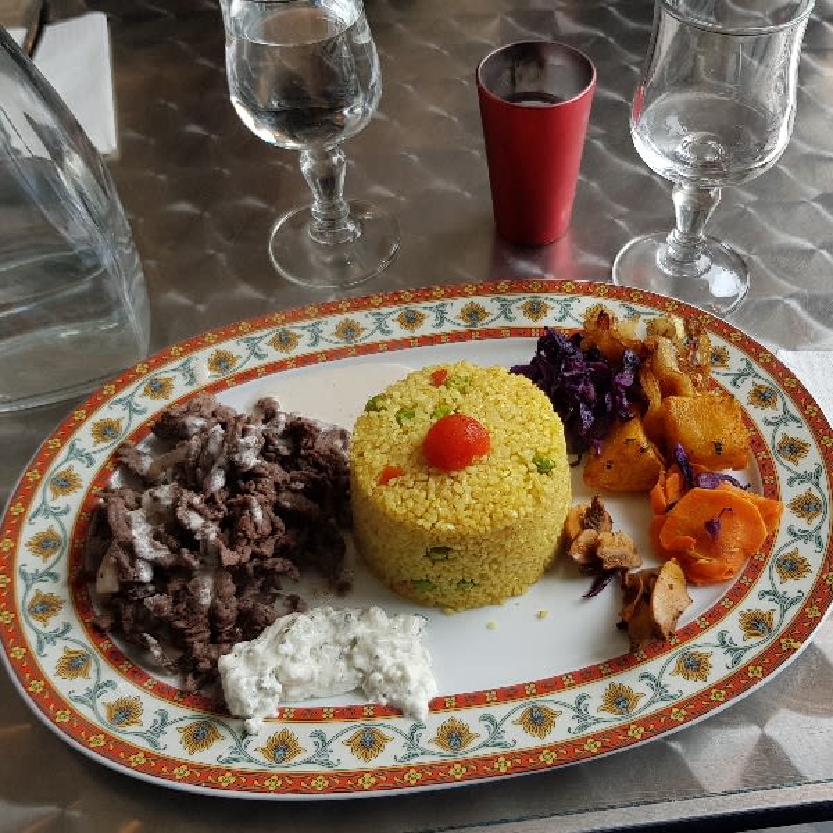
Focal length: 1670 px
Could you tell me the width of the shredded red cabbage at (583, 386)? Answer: 5.0 cm
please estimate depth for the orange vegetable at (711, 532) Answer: 65.7 cm
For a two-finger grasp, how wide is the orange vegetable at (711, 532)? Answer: 4.9 cm
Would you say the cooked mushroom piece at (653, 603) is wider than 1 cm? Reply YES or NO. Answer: YES
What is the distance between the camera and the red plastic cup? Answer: 74.8 cm
